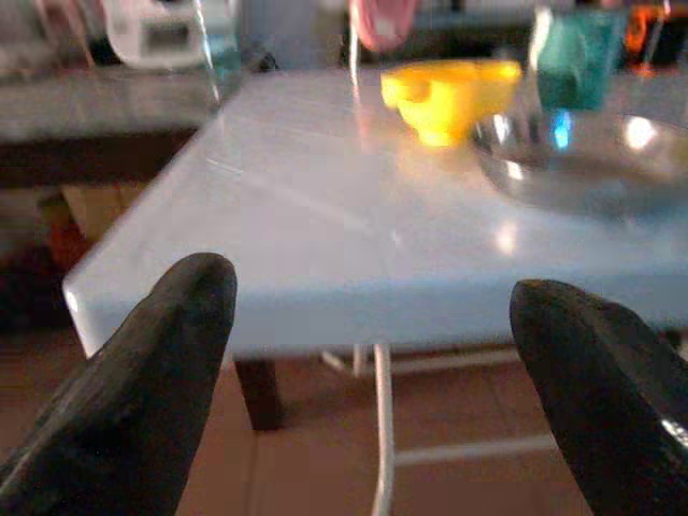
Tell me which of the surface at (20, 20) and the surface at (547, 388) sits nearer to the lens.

The surface at (547, 388), it seems.

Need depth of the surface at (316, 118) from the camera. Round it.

It's about 20 in away.

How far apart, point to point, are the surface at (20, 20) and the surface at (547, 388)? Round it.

The distance is about 57 in.

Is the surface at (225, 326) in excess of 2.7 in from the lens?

yes

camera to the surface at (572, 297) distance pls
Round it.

Close to 3 in.

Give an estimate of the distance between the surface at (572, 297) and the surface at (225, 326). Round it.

Straight line: 3 in.

